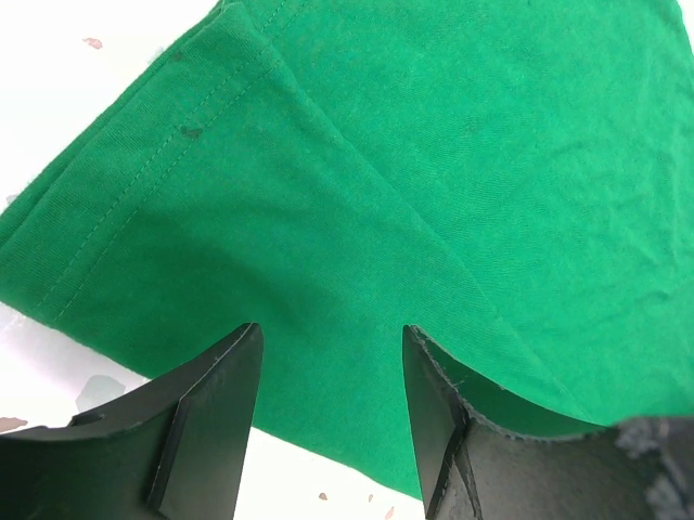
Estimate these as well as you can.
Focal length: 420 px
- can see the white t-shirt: No.
- pixel of the green t-shirt: (434,163)
